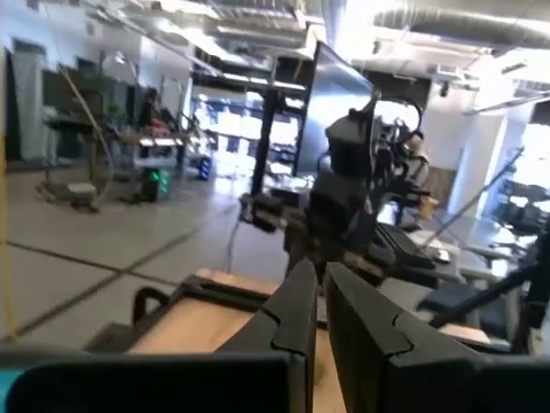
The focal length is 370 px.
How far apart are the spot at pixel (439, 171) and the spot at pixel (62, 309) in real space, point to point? 503 centimetres
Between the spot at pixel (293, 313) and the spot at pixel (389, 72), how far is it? 590 centimetres
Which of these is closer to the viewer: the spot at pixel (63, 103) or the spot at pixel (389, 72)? the spot at pixel (63, 103)
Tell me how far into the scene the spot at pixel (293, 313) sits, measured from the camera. 7 centimetres
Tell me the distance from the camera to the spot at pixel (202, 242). 384 centimetres
